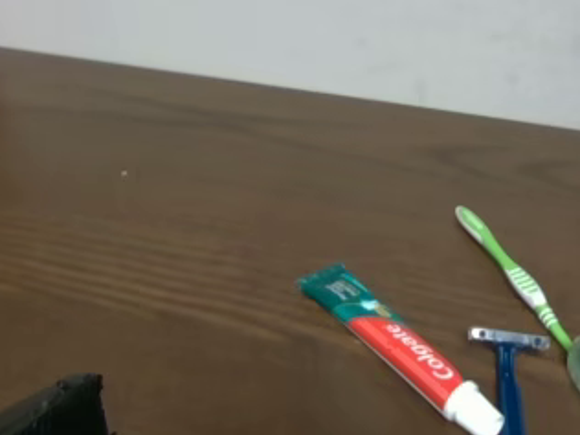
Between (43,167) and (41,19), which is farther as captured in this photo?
(41,19)

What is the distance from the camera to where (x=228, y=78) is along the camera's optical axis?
2.173 feet

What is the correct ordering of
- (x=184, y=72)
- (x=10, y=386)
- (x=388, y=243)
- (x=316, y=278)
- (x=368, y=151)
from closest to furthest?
(x=10, y=386), (x=316, y=278), (x=388, y=243), (x=368, y=151), (x=184, y=72)

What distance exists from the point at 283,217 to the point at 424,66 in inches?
10.05

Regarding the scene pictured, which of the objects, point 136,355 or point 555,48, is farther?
point 555,48

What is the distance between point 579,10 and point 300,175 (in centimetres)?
30.4

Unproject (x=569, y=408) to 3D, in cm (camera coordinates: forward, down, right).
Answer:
(29.2, 9.9, 14.3)

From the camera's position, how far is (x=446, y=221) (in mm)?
435

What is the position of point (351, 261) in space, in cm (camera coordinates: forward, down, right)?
(39.5, 2.9, 4.2)

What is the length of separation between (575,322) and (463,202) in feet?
0.462

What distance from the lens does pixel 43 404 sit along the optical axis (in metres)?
0.091

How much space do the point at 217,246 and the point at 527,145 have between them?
31.4 cm

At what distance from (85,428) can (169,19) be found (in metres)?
0.602

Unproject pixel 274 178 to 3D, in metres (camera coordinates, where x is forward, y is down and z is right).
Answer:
(0.486, -0.031, -0.011)

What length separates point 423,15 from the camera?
56.0 centimetres

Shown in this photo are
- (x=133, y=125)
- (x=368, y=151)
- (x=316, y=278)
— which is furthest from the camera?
(x=133, y=125)

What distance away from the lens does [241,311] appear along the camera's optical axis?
0.358 meters

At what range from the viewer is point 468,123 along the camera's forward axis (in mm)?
581

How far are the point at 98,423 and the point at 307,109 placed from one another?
52.1 centimetres

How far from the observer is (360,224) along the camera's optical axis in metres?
0.430

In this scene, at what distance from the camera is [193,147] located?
0.530 metres

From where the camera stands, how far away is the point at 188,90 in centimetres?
63.2

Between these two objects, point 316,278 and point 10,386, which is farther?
point 316,278
